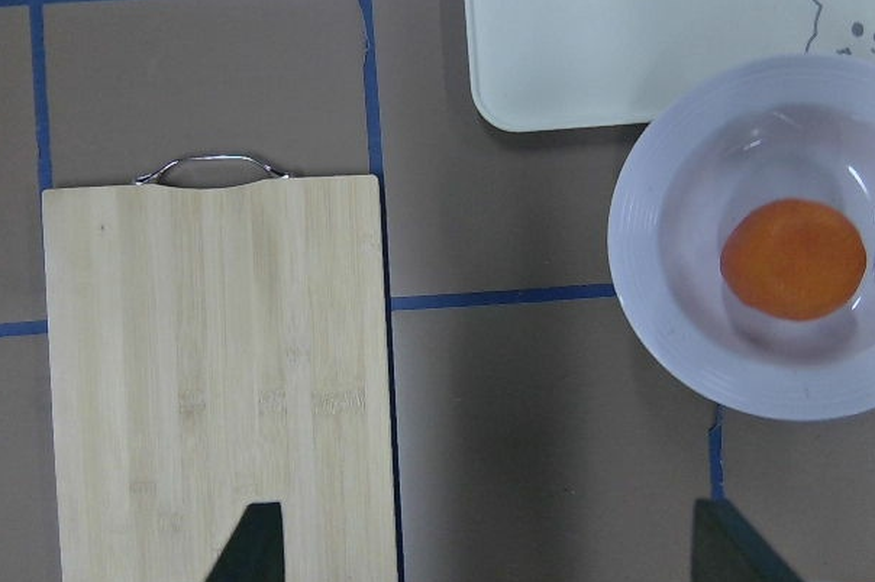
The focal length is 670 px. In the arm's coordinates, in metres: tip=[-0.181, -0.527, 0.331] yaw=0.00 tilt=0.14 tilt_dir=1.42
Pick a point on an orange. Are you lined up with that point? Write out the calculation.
Orange: at (794, 259)
Going straight down, the gripper lands at: (442, 368)
Offset right in the image ≈ 0.223 m
Offset up in the image ≈ 0.072 m
Image right, in the arm's axes = (cos(yaw), sin(yaw)) = (cos(0.00), sin(0.00)) = (1.000, 0.000)
Image up, in the arm's axes = (-sin(yaw), cos(yaw)) = (0.000, 1.000)
Move = offset right * image right + offset up * image up = 0.223 * (1.000, 0.000) + 0.072 * (0.000, 1.000) = (0.223, 0.072) m
New position = tip + move = (-0.181, -0.527) + (0.223, 0.072) = (0.042, -0.455) m
Length of the move = sqrt(0.223^2 + 0.072^2) = 0.234 m
Lined up (within 0.02 m)? 0.234 >= 0.02, so no
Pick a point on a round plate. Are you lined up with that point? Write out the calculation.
Round plate: at (788, 126)
Going straight down, the gripper lands at: (442, 368)
Offset right in the image ≈ 0.236 m
Offset up in the image ≈ 0.163 m
Image right, in the arm's axes = (cos(yaw), sin(yaw)) = (cos(0.00), sin(0.00)) = (1.000, 0.000)
Image up, in the arm's axes = (-sin(yaw), cos(yaw)) = (0.000, 1.000)
Move = offset right * image right + offset up * image up = 0.236 * (1.000, 0.000) + 0.163 * (0.000, 1.000) = (0.236, 0.163) m
New position = tip + move = (-0.181, -0.527) + (0.236, 0.163) = (0.055, -0.364) m
Length of the move = sqrt(0.236^2 + 0.163^2) = 0.287 m
Lined up (within 0.02 m)? 0.287 >= 0.02, so no
